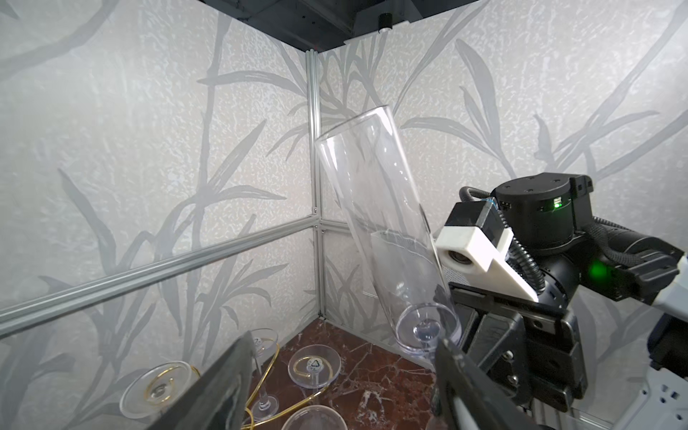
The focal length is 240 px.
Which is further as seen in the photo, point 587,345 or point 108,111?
point 587,345

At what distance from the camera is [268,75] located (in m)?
0.734

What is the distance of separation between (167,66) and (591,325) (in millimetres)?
1114

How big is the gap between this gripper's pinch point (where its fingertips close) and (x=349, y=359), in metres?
0.788

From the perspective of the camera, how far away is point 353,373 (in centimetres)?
72.7

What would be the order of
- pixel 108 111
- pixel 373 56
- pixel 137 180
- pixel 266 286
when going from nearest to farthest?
1. pixel 108 111
2. pixel 137 180
3. pixel 373 56
4. pixel 266 286

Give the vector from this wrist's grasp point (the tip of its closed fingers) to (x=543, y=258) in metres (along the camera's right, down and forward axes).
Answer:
(0.190, -0.011, 0.134)

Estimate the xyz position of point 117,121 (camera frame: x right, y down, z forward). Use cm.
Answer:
(-44.0, -16.9, 47.1)

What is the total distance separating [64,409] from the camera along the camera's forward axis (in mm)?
449

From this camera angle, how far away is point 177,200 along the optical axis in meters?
0.572

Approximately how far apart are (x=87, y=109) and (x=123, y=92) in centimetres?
6.7

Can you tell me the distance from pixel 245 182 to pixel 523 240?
2.215 feet

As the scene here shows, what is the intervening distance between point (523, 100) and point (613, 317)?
1.649ft

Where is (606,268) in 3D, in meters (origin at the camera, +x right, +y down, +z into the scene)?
(0.245, 0.047, 0.224)

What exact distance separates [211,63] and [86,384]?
696mm

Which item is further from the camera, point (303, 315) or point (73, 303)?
point (303, 315)

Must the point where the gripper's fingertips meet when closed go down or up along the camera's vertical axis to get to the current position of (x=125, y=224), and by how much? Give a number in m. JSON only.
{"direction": "up", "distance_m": 0.031}

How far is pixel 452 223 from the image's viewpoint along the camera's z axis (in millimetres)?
184

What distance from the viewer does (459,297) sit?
22.1cm

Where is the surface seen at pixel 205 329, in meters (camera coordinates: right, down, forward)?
(-0.375, 0.292, 0.655)

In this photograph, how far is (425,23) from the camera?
0.646 meters

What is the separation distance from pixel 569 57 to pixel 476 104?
0.183 metres

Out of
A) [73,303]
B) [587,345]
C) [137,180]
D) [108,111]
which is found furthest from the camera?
[587,345]

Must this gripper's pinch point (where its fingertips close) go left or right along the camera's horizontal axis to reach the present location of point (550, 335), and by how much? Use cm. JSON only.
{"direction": "right", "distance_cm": 15.5}

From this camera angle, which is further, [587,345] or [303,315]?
[303,315]

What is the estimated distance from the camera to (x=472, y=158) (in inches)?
25.41

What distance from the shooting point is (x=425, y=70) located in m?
0.670
